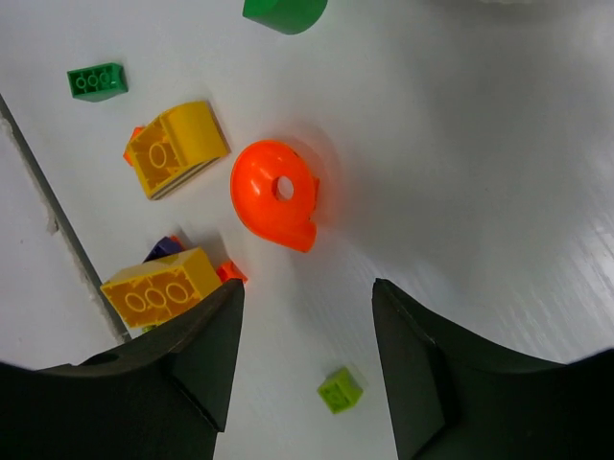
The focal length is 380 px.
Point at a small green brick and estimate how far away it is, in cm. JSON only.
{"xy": [340, 392], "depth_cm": 19.2}
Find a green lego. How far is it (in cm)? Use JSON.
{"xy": [97, 83], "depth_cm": 22.6}
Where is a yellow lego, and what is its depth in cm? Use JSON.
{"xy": [154, 291], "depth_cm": 20.3}
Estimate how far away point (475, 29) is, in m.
0.14
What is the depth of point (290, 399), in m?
0.22
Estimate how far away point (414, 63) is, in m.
0.15
